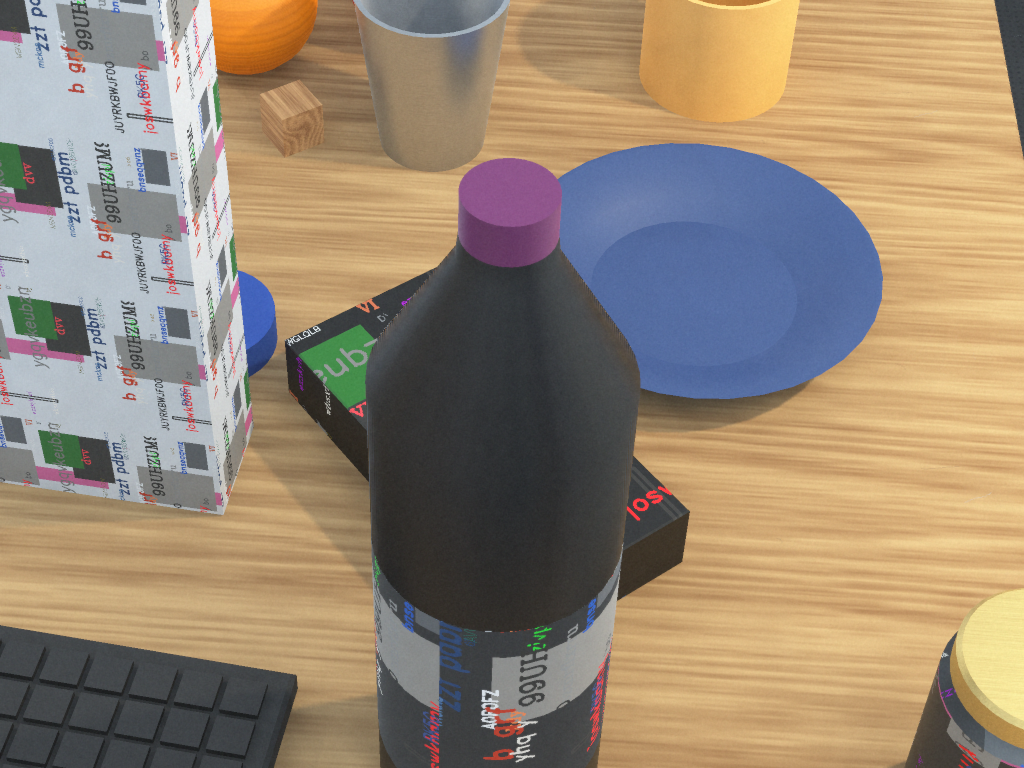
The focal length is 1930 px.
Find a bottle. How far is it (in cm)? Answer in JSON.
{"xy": [498, 492], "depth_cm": 59.0}
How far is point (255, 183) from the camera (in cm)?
102.5
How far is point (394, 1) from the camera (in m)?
1.022
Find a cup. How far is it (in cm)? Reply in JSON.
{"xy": [432, 76], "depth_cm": 97.8}
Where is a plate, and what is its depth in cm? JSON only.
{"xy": [720, 266], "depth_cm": 98.6}
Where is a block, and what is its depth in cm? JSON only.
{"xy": [292, 118], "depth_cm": 102.4}
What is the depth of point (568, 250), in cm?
98.1
